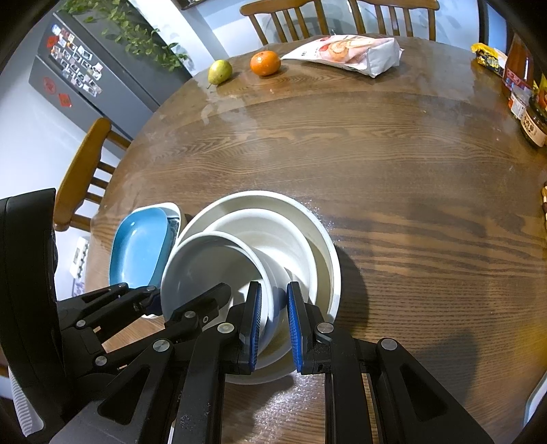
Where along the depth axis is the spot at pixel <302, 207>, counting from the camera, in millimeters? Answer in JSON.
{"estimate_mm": 141}
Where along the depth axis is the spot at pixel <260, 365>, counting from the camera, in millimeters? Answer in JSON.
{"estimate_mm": 109}
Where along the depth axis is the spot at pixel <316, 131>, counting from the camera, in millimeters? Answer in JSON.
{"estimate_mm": 239}
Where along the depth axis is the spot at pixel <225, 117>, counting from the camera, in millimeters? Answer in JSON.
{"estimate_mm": 326}
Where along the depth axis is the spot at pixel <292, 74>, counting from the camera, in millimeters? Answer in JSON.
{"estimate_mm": 315}
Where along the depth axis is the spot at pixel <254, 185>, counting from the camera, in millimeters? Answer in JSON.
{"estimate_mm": 241}
